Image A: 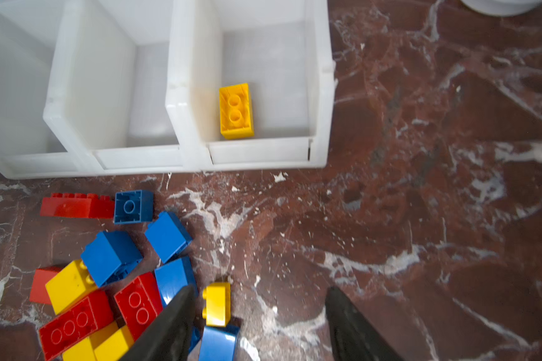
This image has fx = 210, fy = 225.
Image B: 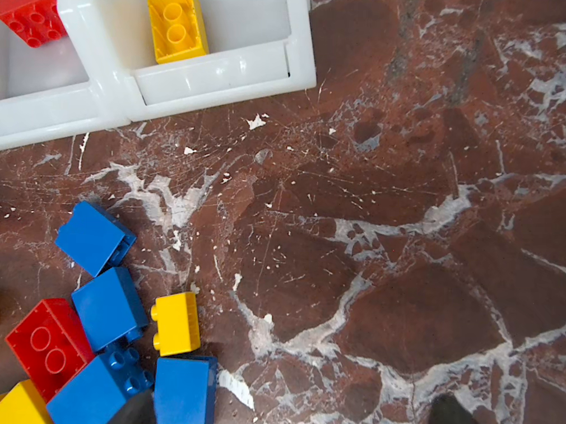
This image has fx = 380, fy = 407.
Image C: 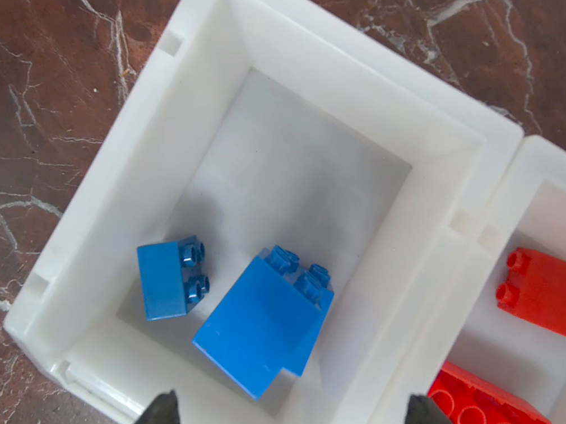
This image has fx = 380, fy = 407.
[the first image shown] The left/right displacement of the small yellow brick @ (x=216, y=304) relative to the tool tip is 3.7 centimeters to the left.
